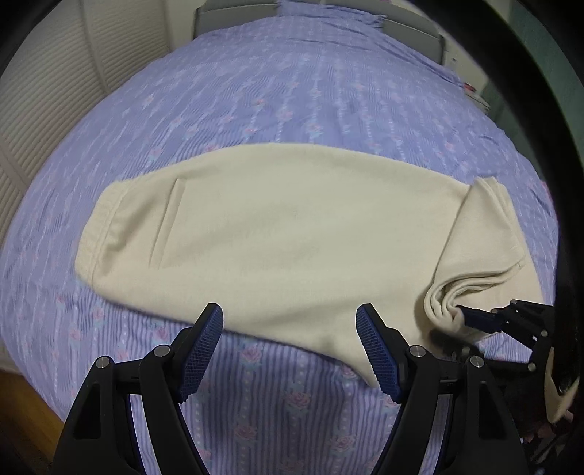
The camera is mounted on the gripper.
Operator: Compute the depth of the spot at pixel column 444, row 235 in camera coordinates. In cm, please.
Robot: approximately 23.9 cm
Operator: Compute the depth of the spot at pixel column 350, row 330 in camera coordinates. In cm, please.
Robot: approximately 17.6 cm
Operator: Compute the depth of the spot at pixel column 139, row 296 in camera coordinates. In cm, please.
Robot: approximately 18.3 cm
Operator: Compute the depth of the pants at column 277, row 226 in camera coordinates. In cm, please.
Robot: approximately 21.9 cm
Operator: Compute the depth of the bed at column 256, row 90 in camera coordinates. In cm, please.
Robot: approximately 37.9 cm
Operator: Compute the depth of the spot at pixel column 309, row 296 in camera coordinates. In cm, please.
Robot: approximately 19.2 cm
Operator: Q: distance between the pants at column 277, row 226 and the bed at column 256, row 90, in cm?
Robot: approximately 34.7 cm
